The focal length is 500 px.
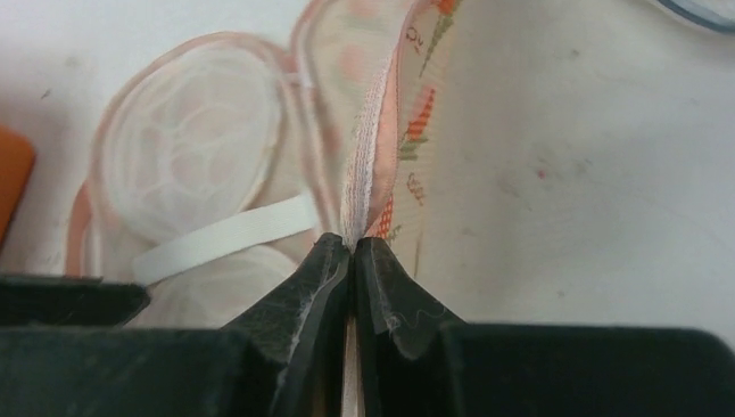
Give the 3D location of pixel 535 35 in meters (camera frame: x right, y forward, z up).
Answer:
(0.103, 0.298, 0.106)

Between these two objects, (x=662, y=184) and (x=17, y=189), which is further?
(x=17, y=189)

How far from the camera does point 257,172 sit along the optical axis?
34.2 cm

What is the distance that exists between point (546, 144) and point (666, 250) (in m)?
0.082

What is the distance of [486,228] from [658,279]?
9.0 cm

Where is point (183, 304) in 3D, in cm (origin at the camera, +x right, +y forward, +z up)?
(-12.0, 32.4, -6.3)

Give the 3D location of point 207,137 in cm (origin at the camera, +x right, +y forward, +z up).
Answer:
(-11.8, 36.2, 5.3)

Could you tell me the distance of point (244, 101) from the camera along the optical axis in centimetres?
36.1

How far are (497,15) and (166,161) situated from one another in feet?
0.834

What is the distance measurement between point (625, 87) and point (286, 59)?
0.224 meters

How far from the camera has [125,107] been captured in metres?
0.389

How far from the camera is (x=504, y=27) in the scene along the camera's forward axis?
0.305 m

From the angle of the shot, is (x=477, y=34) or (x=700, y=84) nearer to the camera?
(x=700, y=84)

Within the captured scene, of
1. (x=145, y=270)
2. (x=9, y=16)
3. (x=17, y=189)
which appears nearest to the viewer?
(x=145, y=270)

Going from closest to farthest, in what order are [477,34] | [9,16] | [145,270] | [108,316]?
[108,316]
[477,34]
[145,270]
[9,16]

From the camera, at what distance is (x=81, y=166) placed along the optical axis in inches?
16.17

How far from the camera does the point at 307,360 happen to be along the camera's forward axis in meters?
0.065

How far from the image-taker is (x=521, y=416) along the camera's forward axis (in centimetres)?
3.1

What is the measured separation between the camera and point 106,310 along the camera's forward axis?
0.885 feet

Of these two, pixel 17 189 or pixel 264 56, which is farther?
pixel 17 189

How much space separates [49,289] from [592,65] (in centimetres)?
31.8

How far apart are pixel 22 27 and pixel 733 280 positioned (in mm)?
612

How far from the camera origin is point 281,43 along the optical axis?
0.361 meters
